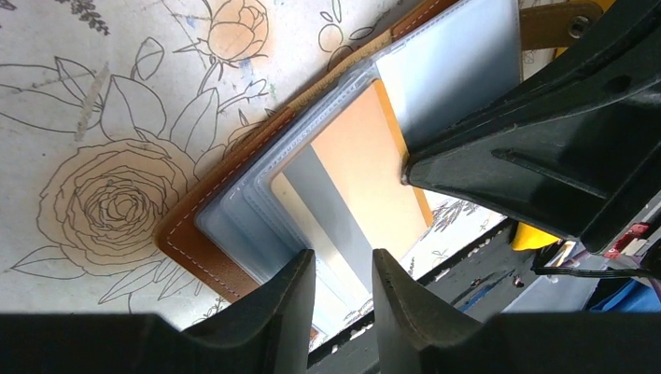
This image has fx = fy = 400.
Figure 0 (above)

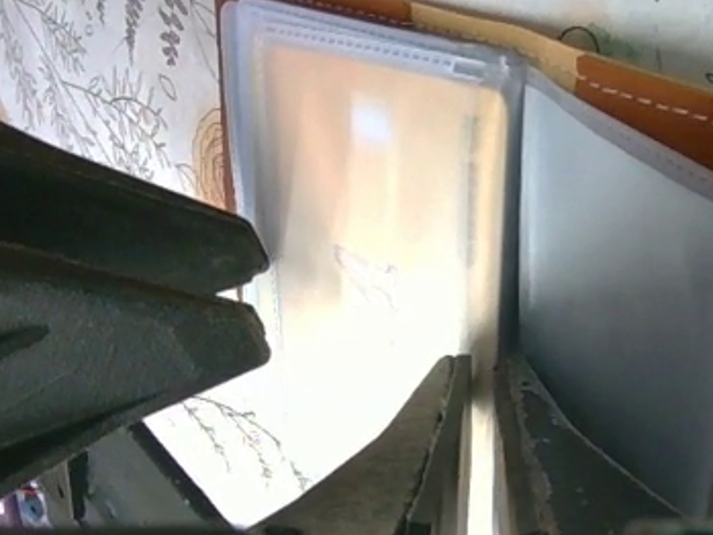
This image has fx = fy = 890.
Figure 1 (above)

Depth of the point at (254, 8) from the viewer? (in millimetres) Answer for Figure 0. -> 112 mm
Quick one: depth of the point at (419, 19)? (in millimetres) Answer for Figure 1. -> 152 mm
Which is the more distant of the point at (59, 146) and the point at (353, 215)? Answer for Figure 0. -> the point at (353, 215)
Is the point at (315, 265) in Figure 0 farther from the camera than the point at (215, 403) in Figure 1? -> no
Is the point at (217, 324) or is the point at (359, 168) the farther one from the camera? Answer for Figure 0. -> the point at (359, 168)
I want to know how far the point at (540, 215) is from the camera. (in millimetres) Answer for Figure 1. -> 131 mm
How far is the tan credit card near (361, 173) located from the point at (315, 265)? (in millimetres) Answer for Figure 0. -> 38 mm
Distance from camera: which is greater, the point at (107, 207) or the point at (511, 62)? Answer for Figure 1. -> the point at (107, 207)
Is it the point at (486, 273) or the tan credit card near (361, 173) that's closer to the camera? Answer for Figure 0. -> the tan credit card near (361, 173)
